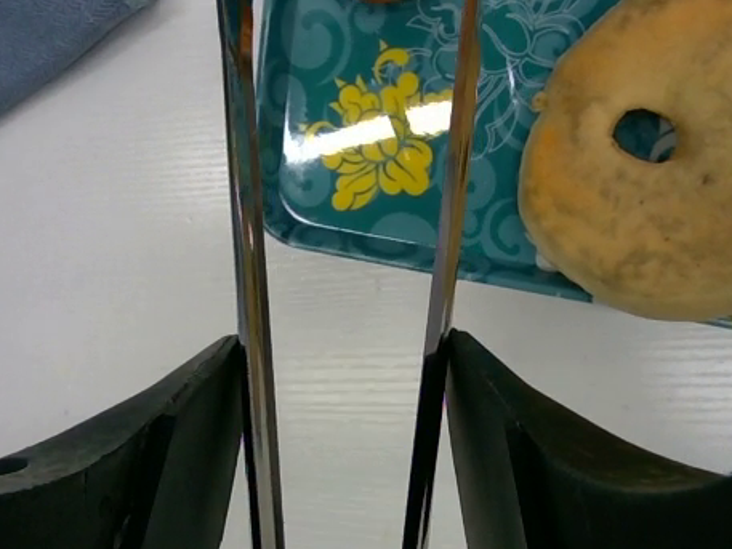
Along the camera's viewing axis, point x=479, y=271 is 24.3cm out.
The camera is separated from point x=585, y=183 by 20.3cm.
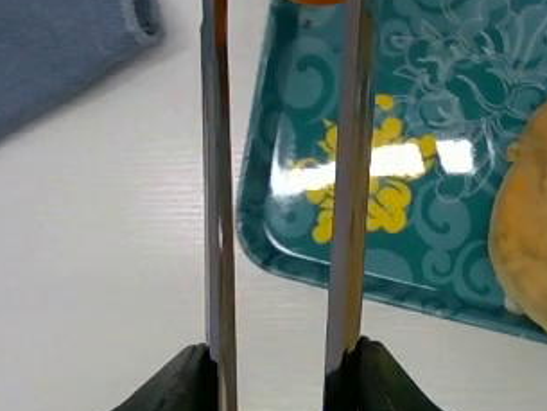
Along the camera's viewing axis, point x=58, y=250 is 35.5cm out.
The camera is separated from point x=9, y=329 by 36.5cm.
